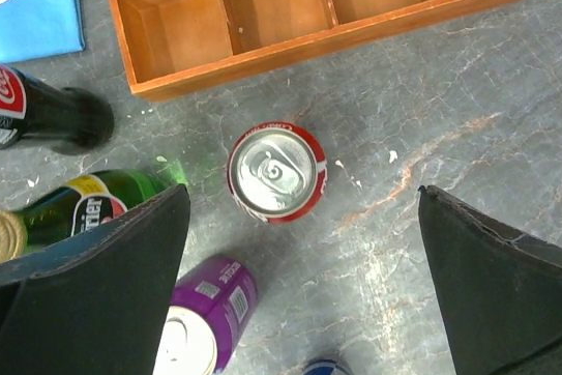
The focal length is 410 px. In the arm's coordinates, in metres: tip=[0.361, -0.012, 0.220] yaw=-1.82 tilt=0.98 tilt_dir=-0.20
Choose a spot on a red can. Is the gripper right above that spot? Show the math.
Red can: pixel (276, 168)
Where the gripper would land: (313, 195)
Gap right in the picture: about -0.022 m
Gap up in the picture: about 0.016 m
Picture right, in the arm's axes = (cos(yaw), sin(yaw)) = (cos(-1.82), sin(-1.82)) = (-0.247, -0.969)
Picture up, in the arm's axes = (-sin(yaw), cos(yaw)) = (0.969, -0.247)
Move = gap right * picture right + gap up * picture up = -0.022 * (-0.247, -0.969) + 0.016 * (0.969, -0.247) = (0.021, 0.017) m
New position = tip + move = (0.361, -0.012) + (0.021, 0.017) = (0.382, 0.005) m
Length of the move = sqrt(0.021^2 + 0.017^2) = 0.027 m
Lined up (within 0.02 m)? 0.027 >= 0.02, so no
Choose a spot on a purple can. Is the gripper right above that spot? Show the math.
Purple can: pixel (214, 297)
Where the gripper would land: (313, 195)
Gap right in the picture: about -0.065 m
Gap up in the picture: about -0.067 m
Picture right, in the arm's axes = (cos(yaw), sin(yaw)) = (cos(-1.82), sin(-1.82)) = (-0.247, -0.969)
Picture up, in the arm's axes = (-sin(yaw), cos(yaw)) = (0.969, -0.247)
Move = gap right * picture right + gap up * picture up = -0.065 * (-0.247, -0.969) + (-0.067) * (0.969, -0.247) = (-0.049, 0.080) m
New position = tip + move = (0.361, -0.012) + (-0.049, 0.080) = (0.312, 0.068) m
Length of the move = sqrt((-0.049)^2 + 0.080^2) = 0.094 m
Lined up (within 0.02 m)? 0.094 >= 0.02, so no
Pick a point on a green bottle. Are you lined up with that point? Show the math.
Green bottle: pixel (92, 199)
Where the gripper would land: (313, 195)
Gap right in the picture: about -0.133 m
Gap up in the picture: about -0.003 m
Picture right, in the arm's axes = (cos(yaw), sin(yaw)) = (cos(-1.82), sin(-1.82)) = (-0.247, -0.969)
Picture up, in the arm's axes = (-sin(yaw), cos(yaw)) = (0.969, -0.247)
Move = gap right * picture right + gap up * picture up = -0.133 * (-0.247, -0.969) + (-0.003) * (0.969, -0.247) = (0.030, 0.130) m
New position = tip + move = (0.361, -0.012) + (0.030, 0.130) = (0.391, 0.118) m
Length of the move = sqrt(0.030^2 + 0.130^2) = 0.133 m
Lined up (within 0.02 m)? 0.133 >= 0.02, so no
